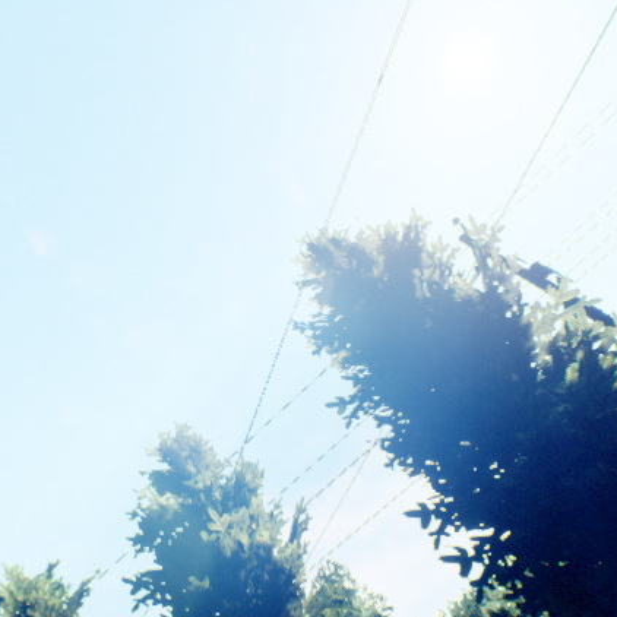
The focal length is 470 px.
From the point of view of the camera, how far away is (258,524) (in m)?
7.98

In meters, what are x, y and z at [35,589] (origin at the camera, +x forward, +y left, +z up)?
(10.30, 6.72, -6.94)

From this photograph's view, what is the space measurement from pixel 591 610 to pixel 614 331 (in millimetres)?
3349

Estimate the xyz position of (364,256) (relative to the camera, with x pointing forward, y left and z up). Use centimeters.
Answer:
(975, -107, 100)

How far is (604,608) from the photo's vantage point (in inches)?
212

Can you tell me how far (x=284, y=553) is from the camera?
7.79 meters

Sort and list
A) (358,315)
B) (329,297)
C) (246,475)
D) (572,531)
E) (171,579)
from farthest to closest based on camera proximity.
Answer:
1. (329,297)
2. (246,475)
3. (171,579)
4. (358,315)
5. (572,531)

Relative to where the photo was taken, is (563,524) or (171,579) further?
(171,579)

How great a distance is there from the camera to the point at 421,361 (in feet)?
23.3

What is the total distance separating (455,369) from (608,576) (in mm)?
3068

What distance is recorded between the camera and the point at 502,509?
17.9 ft

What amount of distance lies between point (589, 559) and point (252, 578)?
15.7 ft

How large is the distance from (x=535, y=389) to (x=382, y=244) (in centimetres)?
346

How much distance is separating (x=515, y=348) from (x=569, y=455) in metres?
1.76

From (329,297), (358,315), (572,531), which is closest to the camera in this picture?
(572,531)

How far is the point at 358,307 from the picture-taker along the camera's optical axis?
281 inches

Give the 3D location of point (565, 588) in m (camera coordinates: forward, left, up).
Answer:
(5.75, -3.06, -3.40)

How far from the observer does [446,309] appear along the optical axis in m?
6.88

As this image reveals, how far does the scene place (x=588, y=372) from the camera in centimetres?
644

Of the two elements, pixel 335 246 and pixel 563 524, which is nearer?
pixel 563 524

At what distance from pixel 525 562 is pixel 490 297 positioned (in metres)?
3.87

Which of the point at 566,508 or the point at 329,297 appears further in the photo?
the point at 329,297

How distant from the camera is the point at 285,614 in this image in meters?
7.72
